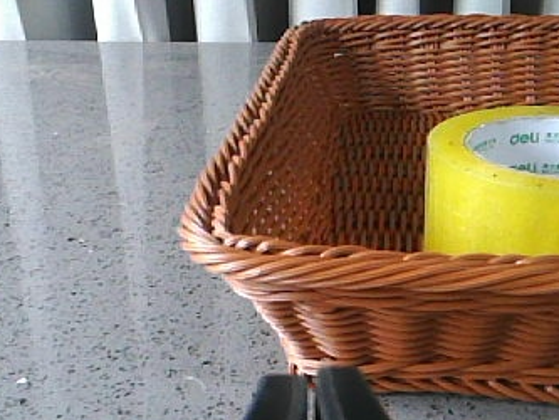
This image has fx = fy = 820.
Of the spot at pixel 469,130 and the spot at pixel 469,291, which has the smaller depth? The spot at pixel 469,291
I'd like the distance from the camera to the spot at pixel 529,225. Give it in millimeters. 299 millimetres
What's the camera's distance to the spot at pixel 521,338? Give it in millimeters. 262 millimetres
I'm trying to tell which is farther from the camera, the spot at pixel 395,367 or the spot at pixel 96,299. The spot at pixel 96,299
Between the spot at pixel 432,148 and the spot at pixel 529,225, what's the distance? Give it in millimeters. 61 millimetres
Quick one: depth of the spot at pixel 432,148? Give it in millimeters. 343 millimetres
